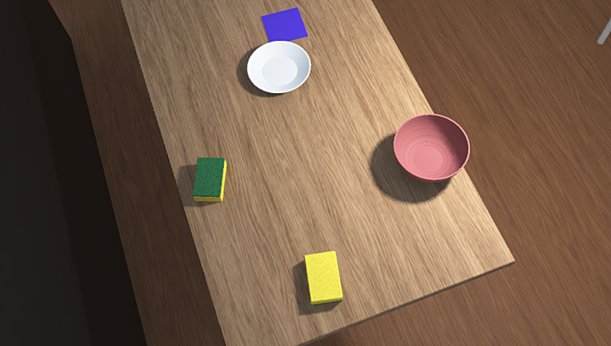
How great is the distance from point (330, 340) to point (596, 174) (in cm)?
121.0

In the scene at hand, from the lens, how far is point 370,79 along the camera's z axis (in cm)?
161.9

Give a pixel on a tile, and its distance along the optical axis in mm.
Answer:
[284, 25], 1709 mm

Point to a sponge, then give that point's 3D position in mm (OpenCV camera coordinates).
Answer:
[210, 179], at (-228, 16, 1471)

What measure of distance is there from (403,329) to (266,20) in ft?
3.778

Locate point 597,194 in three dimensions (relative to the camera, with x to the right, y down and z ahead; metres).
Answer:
(1.110, 0.081, 2.341)

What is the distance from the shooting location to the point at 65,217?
1.717m

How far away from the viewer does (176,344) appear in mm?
2159

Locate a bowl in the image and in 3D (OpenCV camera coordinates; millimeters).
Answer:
(431, 148), at (309, -61, 1516)

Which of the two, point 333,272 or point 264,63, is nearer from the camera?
point 333,272

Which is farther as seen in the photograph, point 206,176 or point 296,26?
point 296,26

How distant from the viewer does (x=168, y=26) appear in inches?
68.06

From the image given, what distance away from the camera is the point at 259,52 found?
164.9 cm

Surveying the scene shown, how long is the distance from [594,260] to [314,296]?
4.455 feet

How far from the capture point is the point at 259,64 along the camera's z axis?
164.6 cm

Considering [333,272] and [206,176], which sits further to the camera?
[206,176]

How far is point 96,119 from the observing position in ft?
8.502

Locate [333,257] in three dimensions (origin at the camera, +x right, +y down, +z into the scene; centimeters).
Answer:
(6.2, 18.9, 137.7)

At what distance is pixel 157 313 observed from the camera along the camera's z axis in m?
2.211

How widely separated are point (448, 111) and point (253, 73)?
1162 millimetres
